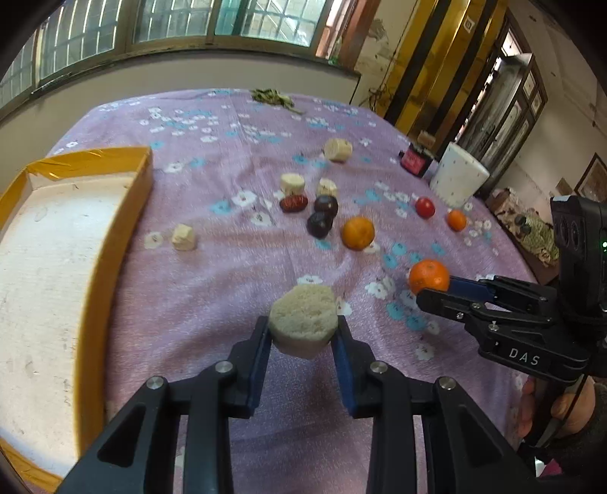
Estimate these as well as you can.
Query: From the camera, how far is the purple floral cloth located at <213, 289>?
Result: 16.4 centimetres
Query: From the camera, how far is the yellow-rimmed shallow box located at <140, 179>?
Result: 17.3 centimetres
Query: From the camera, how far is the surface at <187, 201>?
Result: 21.0 centimetres
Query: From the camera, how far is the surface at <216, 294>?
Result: 16.2 centimetres
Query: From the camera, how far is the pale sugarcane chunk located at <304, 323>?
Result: 9.8 centimetres
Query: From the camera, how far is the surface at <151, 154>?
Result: 19.1 centimetres
